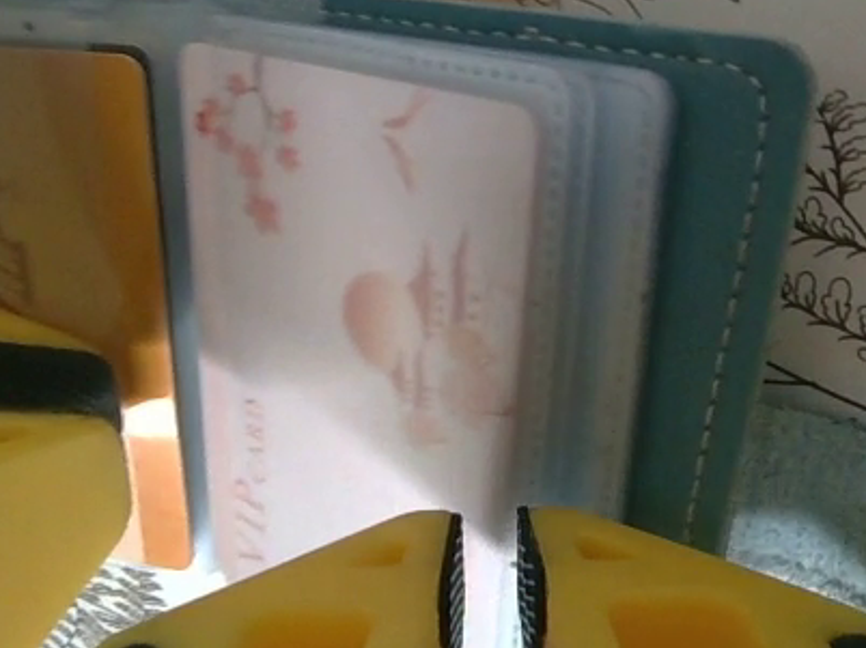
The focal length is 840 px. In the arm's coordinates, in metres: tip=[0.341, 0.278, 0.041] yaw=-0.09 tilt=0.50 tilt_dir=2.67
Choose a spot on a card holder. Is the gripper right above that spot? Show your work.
Card holder: at (395, 252)
Spot straight below the gripper: (522, 505)
Gap right in the image ≈ -0.016 m
Gap up in the image ≈ 0.030 m
Image right, in the arm's axes = (cos(yaw), sin(yaw)) = (cos(-0.09), sin(-0.09)) = (0.996, -0.090)
Image up, in the arm's axes = (-sin(yaw), cos(yaw)) = (0.090, 0.996)
Move = gap right * image right + gap up * image up = -0.016 * (0.996, -0.090) + 0.030 * (0.090, 0.996) = (-0.013, 0.031) m
Target = tip + move = (0.341, 0.278) + (-0.013, 0.031) = (0.328, 0.309) m
Distance to move = sqrt((-0.013)^2 + 0.031^2) = 0.034 m
Lined up (within 0.02 m)? 0.034 >= 0.02, so no
